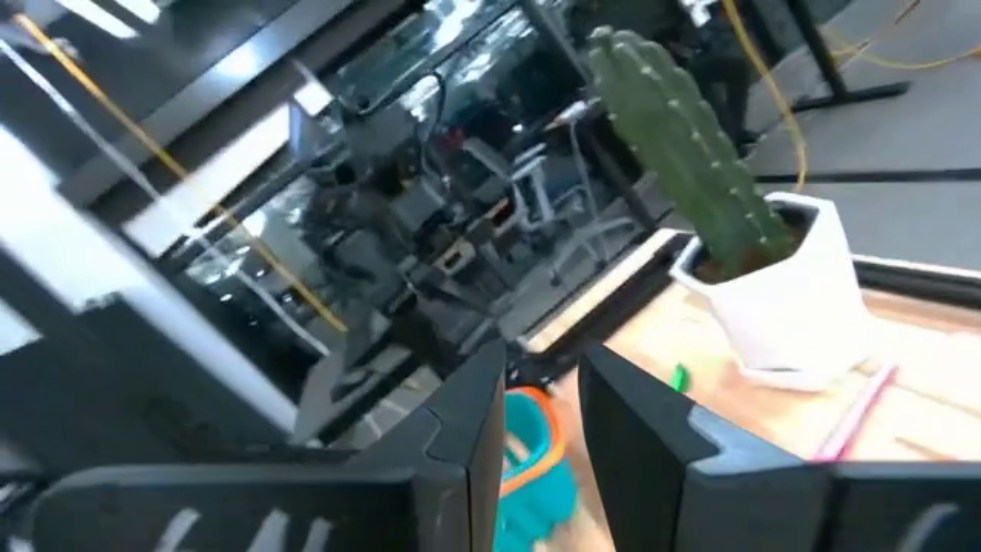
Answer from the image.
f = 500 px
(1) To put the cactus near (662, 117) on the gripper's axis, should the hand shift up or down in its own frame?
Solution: For pointing at the cactus near (662, 117), the required vertical shift in the gripper frame is up.
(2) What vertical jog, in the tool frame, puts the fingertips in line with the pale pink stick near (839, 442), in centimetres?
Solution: The up/down move of the end effector in its own frame that lines it up with the pale pink stick near (839, 442) is 20.7 centimetres down.
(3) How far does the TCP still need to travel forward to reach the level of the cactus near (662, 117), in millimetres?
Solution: In the gripper's forward direction, the gap from the tips to the cactus near (662, 117) measures 310 millimetres.
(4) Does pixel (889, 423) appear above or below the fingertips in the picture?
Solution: Pixel (889, 423) appears below the fingertips in the picture.
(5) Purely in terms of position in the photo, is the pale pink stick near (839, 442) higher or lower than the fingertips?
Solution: In the photo, the pale pink stick near (839, 442) appears lower than the fingertips.
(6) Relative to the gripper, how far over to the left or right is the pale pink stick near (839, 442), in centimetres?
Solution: The left/right displacement of the pale pink stick near (839, 442) relative to the tool tip is 25.9 centimetres to the right.
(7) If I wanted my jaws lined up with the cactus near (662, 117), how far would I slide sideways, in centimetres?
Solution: Taken left-right from the claw, the cactus near (662, 117) is located 11.6 centimetres to the right.
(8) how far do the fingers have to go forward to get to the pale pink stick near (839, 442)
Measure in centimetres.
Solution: The fingertips would come level with the pale pink stick near (839, 442) after a forward move of 22.6 centimetres.
